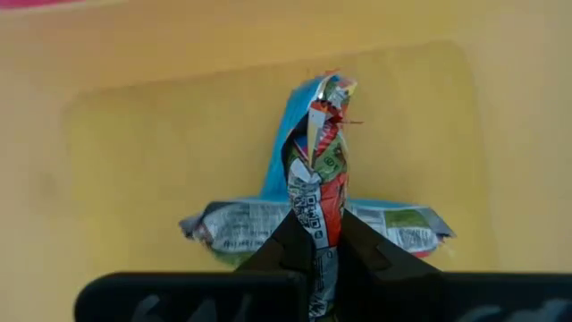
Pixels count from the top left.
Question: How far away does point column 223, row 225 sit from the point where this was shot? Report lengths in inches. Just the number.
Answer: 4.4

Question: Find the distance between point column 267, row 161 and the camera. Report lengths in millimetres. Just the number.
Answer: 161

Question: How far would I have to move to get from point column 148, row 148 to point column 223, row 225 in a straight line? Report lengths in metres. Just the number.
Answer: 0.077

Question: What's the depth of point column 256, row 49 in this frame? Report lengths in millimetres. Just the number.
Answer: 159

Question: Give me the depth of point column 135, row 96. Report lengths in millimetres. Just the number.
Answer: 159

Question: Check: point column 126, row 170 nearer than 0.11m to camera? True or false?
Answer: False

